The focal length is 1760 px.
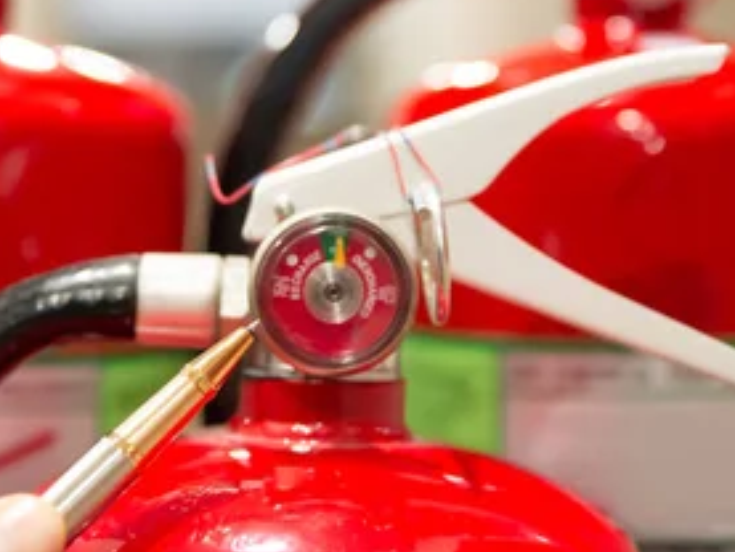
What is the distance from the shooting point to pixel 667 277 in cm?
51

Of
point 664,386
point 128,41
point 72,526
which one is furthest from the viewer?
point 128,41

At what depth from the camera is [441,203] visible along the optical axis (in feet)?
1.29

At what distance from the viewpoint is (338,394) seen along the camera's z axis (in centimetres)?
41

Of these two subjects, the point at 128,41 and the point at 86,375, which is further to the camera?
the point at 128,41

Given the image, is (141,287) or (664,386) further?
(664,386)

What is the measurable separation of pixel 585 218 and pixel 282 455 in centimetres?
15

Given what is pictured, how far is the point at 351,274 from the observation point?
38 centimetres

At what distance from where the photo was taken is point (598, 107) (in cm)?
51

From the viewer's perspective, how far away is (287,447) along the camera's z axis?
40cm

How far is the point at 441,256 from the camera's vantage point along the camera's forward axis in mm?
384

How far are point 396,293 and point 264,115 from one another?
0.72 ft

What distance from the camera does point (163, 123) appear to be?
0.55 metres

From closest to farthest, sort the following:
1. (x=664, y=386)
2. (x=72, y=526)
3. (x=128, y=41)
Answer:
(x=72, y=526)
(x=664, y=386)
(x=128, y=41)

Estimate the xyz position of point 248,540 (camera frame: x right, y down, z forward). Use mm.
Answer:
(-24, 53, 358)

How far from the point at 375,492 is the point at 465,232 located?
0.22 feet

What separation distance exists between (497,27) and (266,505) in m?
0.91

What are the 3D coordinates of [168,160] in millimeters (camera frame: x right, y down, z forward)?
(-62, -36, 551)

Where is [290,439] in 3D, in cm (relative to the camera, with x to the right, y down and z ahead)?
(-2, 4, 41)

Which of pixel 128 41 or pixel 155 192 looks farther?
pixel 128 41

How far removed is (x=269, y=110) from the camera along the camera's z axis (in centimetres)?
59

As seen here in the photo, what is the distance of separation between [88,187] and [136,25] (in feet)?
3.25

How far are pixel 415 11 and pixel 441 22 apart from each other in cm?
2
